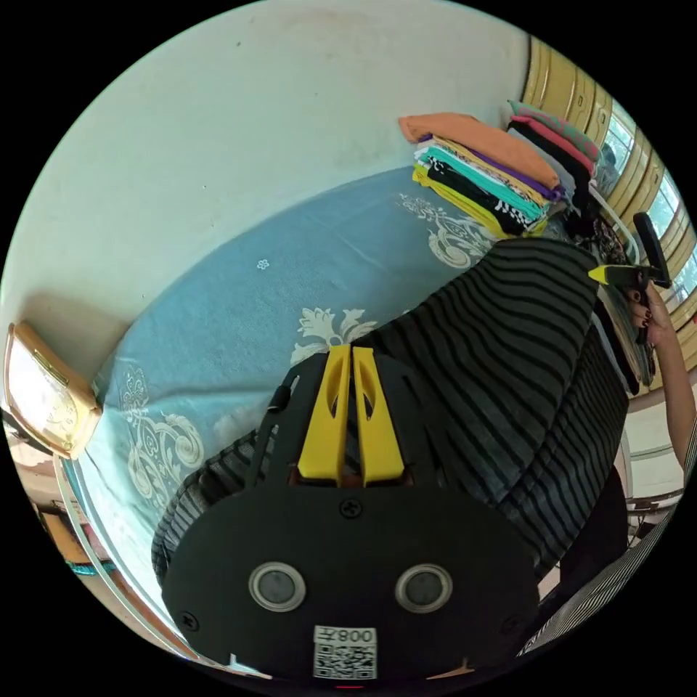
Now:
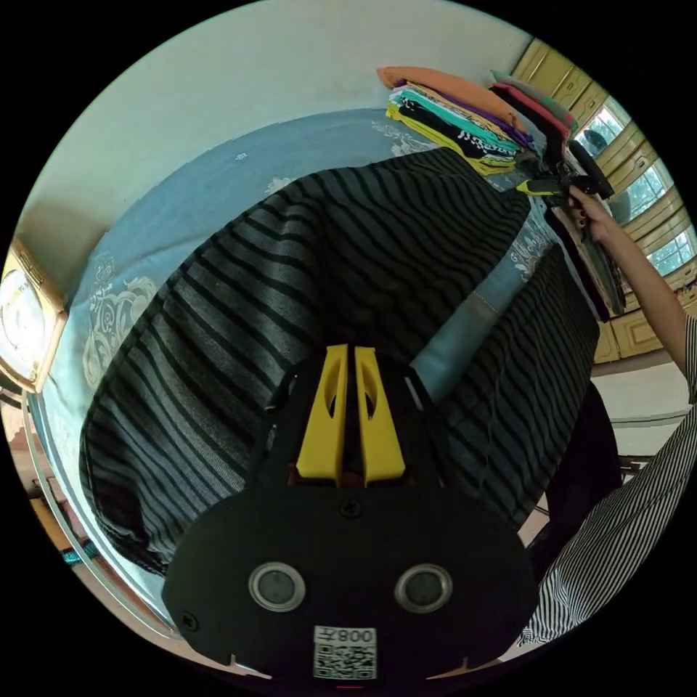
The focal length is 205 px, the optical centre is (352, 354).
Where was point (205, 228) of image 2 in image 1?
[240, 377]
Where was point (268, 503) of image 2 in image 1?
on the gripper
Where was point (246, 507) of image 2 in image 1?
on the gripper
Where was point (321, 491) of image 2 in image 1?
on the gripper
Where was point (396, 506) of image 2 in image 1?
on the gripper
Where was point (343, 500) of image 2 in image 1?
on the gripper
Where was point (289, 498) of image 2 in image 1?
on the gripper
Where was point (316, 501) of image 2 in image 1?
on the gripper
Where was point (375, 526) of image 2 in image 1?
on the gripper
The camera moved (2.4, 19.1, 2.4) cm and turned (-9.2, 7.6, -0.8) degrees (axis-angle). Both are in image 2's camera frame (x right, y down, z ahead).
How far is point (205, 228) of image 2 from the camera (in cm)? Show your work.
Match in image 1: (240, 377)
Lens distortion: too large to triangulate
Depth ≈ 23.9 cm
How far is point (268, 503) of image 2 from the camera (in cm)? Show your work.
Match in image 1: it moves with the camera, so can't triangulate
Depth ≈ 4.7 cm
